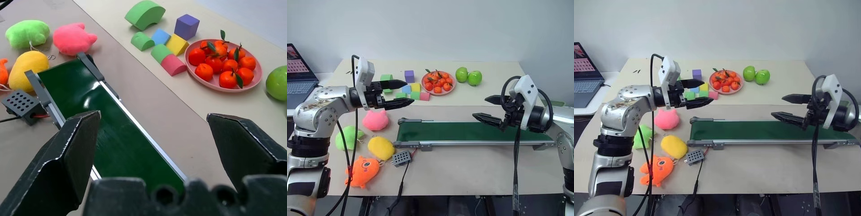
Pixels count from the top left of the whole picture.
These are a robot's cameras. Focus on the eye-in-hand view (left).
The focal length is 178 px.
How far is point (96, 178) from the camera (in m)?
0.23
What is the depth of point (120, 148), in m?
0.26
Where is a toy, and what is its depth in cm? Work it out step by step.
Position in the image: (28, 33)
Edge pixels: (24, 20), (30, 44)
Apparent size = sqrt((30 - 24)^2 + (44 - 20)^2) = 25 px
Physical size: about 6.4 cm
Distance from the camera = focal length * physical size / apparent size = 178 * 6.4 / 25 = 45.6 cm
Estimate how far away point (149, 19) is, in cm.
54.0
